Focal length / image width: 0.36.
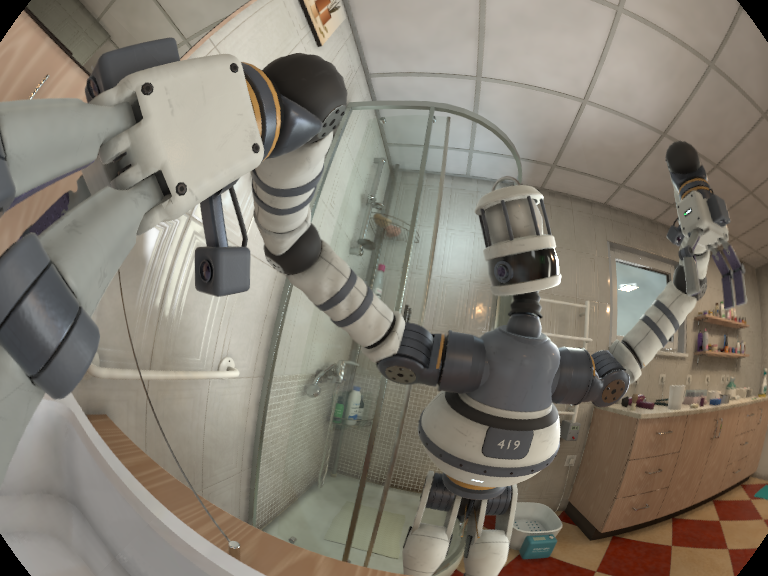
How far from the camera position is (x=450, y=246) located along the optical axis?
184.4cm

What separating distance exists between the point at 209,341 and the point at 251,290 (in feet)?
0.673

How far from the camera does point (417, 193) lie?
90.7cm

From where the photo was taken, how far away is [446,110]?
1.019 meters

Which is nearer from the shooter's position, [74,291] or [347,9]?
[74,291]

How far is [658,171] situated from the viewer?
43.04 inches

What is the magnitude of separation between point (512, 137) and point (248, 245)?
1630mm

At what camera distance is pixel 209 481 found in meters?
0.550

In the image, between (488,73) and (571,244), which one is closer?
(488,73)

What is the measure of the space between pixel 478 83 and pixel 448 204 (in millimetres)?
939

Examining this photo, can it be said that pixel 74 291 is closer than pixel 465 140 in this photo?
Yes

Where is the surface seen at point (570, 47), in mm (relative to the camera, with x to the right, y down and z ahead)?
(860, -1110, 700)

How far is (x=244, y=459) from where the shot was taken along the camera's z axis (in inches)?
28.67

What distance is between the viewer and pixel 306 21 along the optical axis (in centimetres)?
61.3

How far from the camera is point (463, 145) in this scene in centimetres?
163.3

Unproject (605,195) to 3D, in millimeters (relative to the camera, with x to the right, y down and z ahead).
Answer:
(1750, -731, 1587)

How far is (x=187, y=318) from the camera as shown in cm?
51.2

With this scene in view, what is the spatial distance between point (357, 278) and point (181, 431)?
23.06 inches

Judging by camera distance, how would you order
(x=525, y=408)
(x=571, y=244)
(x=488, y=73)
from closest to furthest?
1. (x=525, y=408)
2. (x=488, y=73)
3. (x=571, y=244)

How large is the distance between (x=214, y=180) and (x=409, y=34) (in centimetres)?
145.3

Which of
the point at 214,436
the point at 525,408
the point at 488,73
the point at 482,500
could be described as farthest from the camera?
the point at 488,73

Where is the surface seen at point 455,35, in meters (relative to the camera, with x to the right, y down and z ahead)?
(0.333, -1.178, 0.865)

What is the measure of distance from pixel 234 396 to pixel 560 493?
2.094 metres
